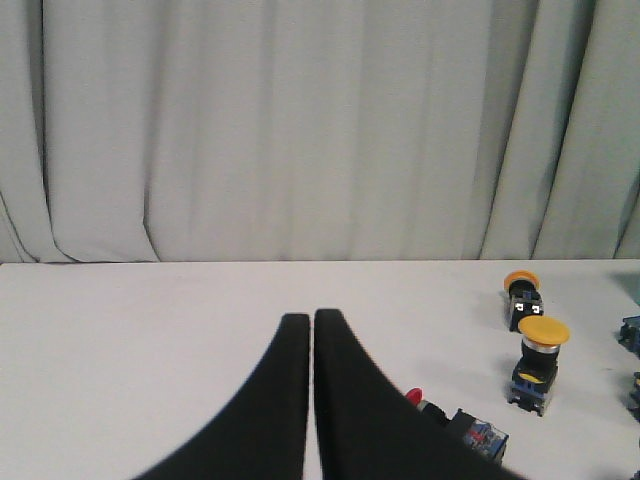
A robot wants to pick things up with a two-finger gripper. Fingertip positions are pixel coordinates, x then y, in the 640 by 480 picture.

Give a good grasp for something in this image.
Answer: [[501, 347], [576, 370]]

